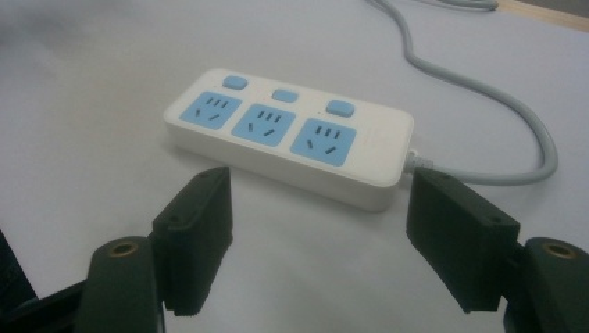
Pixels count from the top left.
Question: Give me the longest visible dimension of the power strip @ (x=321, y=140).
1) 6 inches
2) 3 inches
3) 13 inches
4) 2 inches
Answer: 1

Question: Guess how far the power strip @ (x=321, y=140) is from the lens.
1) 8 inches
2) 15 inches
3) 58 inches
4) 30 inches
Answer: 1

